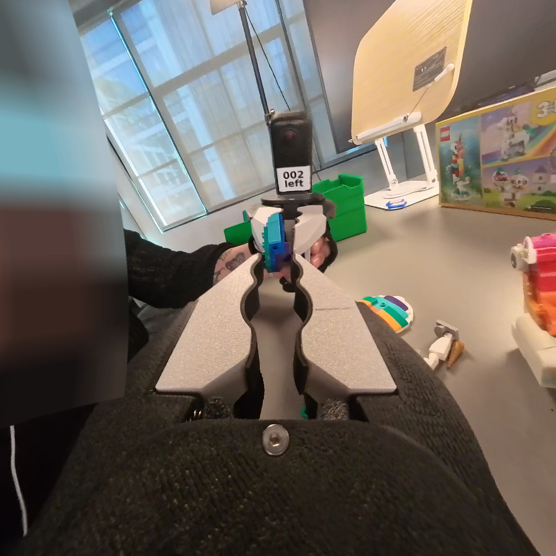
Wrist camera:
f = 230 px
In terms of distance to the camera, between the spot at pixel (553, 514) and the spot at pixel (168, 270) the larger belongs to the spot at pixel (168, 270).
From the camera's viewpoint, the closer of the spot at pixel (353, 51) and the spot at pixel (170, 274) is the spot at pixel (170, 274).
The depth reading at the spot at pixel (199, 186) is 289 cm.
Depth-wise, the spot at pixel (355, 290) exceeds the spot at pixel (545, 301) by 17 cm.
